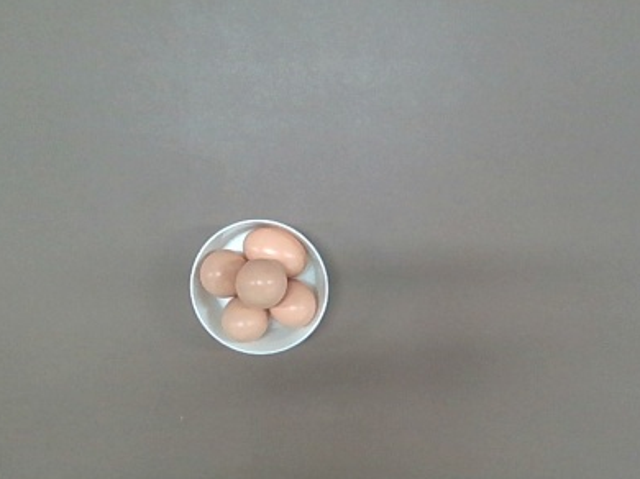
Q1. How far back from the lens is the surface at 355,72?
A: 318 mm
B: 569 mm
A1. B

Q2. how far away is the smooth tan-brown eggs at pixel 261,284 from the surface at 379,379
A: 233 mm
B: 164 mm
A2. B

Q3. Distance of the surface at 148,177 from the lens?
A: 1050 mm
B: 327 mm
C: 1883 mm
D: 586 mm
A3. D

